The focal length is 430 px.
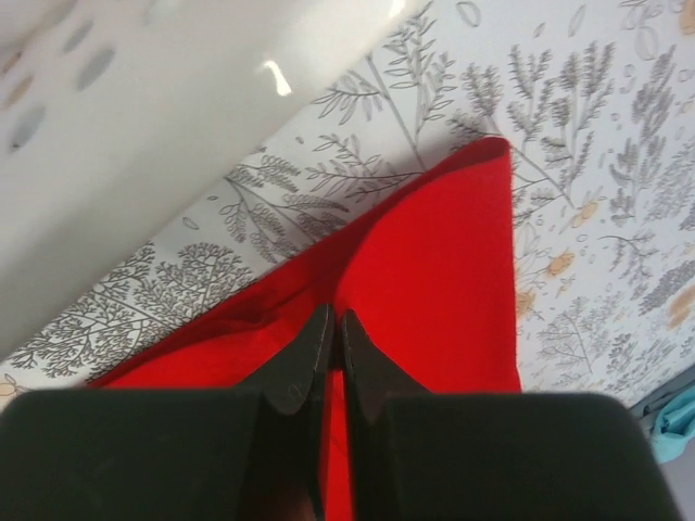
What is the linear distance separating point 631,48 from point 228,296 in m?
0.20

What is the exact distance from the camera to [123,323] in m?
0.16

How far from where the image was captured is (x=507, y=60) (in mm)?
156

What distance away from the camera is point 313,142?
0.14 meters

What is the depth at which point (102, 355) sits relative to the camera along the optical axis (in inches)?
6.37

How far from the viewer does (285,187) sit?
15.0 cm

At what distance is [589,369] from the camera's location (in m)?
0.41

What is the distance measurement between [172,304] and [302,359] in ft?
0.29

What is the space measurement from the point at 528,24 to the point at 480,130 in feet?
0.13

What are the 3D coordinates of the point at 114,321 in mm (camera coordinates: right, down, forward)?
(-82, 21, 155)

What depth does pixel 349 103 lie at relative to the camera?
0.462 feet

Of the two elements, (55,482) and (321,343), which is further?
(321,343)

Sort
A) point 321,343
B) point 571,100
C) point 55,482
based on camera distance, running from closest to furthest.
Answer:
1. point 55,482
2. point 321,343
3. point 571,100

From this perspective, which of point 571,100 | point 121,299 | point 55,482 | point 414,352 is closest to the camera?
point 55,482

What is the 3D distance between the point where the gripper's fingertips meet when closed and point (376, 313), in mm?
51

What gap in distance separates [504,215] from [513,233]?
0.01 m

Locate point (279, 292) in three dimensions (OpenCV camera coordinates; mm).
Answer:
(-24, 11, 173)

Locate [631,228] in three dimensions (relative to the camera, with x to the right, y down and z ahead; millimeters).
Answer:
(188, -23, 271)

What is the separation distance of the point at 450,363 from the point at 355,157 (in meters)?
0.14

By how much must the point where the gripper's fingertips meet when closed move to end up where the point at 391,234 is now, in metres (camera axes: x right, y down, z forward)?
(0.023, -0.030, 0.028)

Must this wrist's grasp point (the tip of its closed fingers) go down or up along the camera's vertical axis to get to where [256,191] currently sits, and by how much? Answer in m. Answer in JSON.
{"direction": "up", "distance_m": 0.043}

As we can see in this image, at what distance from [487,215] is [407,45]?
8.4 centimetres

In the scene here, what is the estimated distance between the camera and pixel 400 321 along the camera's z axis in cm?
20.7

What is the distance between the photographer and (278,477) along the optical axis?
1.85 inches

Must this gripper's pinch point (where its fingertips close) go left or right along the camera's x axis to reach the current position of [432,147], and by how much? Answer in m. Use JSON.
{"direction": "right", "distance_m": 0.038}

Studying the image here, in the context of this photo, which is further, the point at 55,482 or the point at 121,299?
the point at 121,299

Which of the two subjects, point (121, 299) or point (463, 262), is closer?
point (121, 299)
